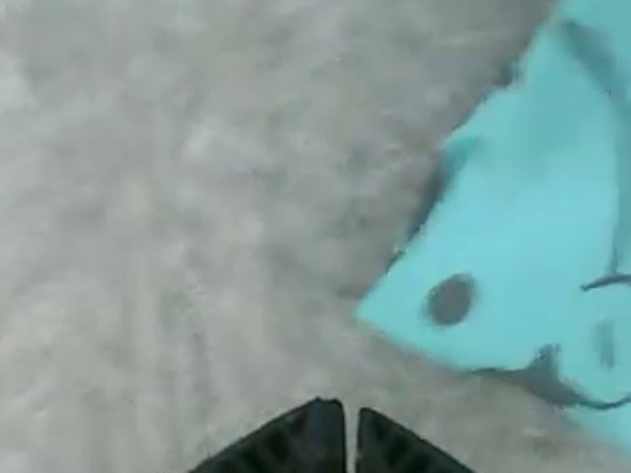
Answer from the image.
**Question:** What depth does the camera see the spot at 422,136 at in centimeters? Answer in a sentence.
**Answer:** Along the camera's viewing axis, the spot at 422,136 is 18.5 cm out.

**Question:** Depth to the spot at 508,179, please. Report lengths in centimeters. Answer in a sentence.
**Answer:** The photo places the spot at 508,179 at a depth of 17.1 cm.

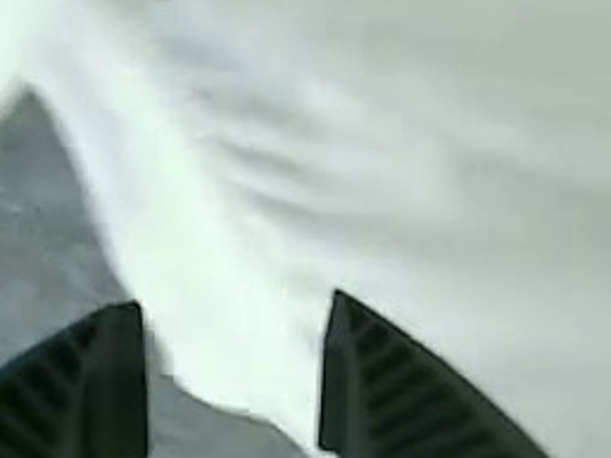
**Question:** What depth does the camera see the white shirt at 595,5 at in centimeters? Answer in a sentence.
**Answer:** Along the camera's viewing axis, the white shirt at 595,5 is 19.5 cm out.

**Question:** Depth to the spot at 91,148, please. Report lengths in centimeters. Answer in a sentence.
**Answer:** The photo places the spot at 91,148 at a depth of 20.5 cm.

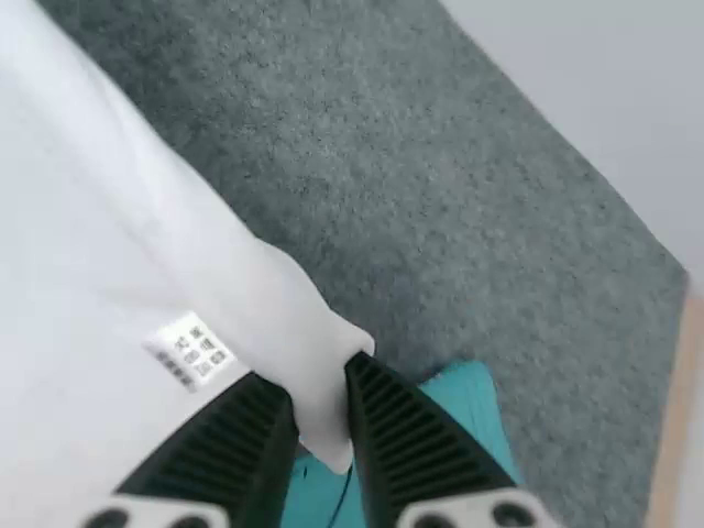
**Question:** What depth does the camera see the light wood-coloured strip at 677,441 at in centimeters? Answer in a sentence.
**Answer:** Along the camera's viewing axis, the light wood-coloured strip at 677,441 is 48.7 cm out.

**Question:** Depth to the spot at 372,448, please. Report lengths in centimeters. Answer in a sentence.
**Answer:** The photo places the spot at 372,448 at a depth of 9.6 cm.

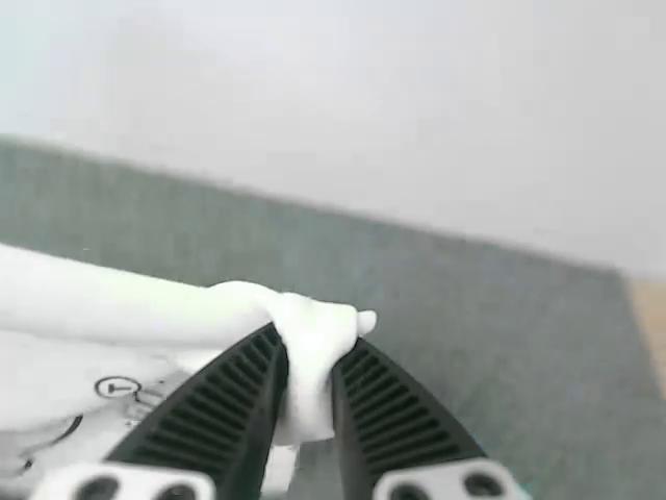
**Question:** What depth does the camera see the spot at 85,245 at in centimeters? Answer in a sentence.
**Answer:** Along the camera's viewing axis, the spot at 85,245 is 45.5 cm out.

**Question:** Depth to the spot at 236,379, please. Report lengths in centimeters. Answer in a sentence.
**Answer:** The photo places the spot at 236,379 at a depth of 10.3 cm.

